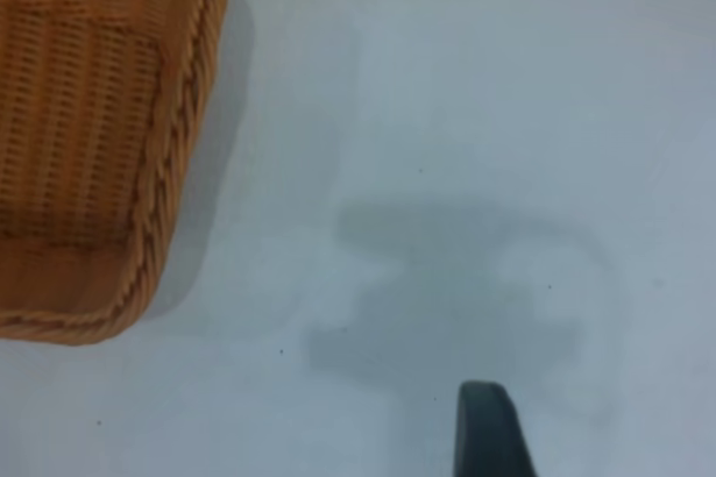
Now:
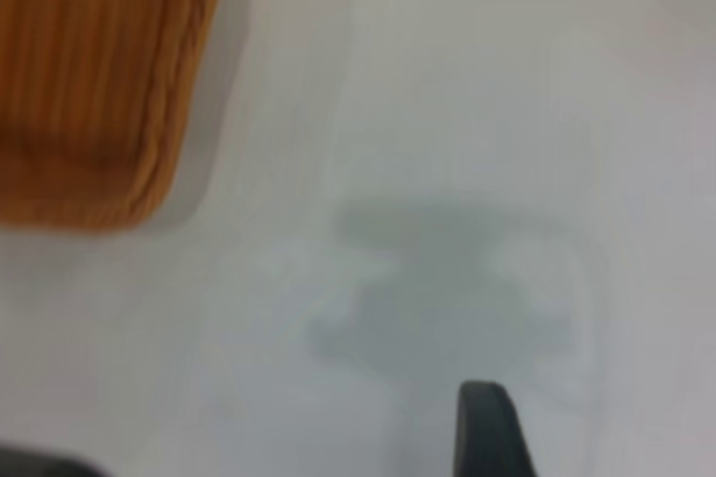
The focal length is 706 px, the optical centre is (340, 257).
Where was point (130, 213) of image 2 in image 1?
[117, 319]
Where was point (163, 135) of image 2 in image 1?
[153, 232]
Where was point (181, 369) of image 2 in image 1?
[173, 465]
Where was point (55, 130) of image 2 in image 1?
[38, 212]
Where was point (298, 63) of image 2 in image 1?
[299, 136]
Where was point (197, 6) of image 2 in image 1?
[190, 93]
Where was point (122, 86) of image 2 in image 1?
[111, 165]
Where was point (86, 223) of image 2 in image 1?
[68, 331]
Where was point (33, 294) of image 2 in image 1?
[14, 387]
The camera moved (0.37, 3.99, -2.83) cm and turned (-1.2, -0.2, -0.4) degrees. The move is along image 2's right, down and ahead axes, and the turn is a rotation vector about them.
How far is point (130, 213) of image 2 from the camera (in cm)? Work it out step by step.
Same point in image 1: (117, 319)
Lens distortion: small
Without the rotation = (117, 319) rotated by (1.2, 0.2, 0.4) degrees = (120, 303)
Shift in y = 303 - 213 = 90 px
Pixels from centre = 303 - 257 = 46 px
Depth = (focal length * move down - pixels from centre * move ahead) / shift = (706 * 3.99 - 46 * (-2.83)) / 90 = (2816.94 - (-130.18)) / 90 = 2947.12 / 90 = 32.7 cm
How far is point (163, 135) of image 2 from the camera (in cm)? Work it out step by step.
Same point in image 1: (153, 232)
Lens distortion: small
Without the rotation = (153, 232) rotated by (1.2, 0.2, 0.4) degrees = (156, 216)
Shift in y = 216 - 135 = 81 px
Pixels from centre = 216 - 257 = -41 px
Depth = (focal length * move down - pixels from centre * move ahead) / shift = (706 * 3.99 - (-41) * (-2.83)) / 81 = (2816.94 - 116.03) / 81 = 2700.91 / 81 = 33.3 cm
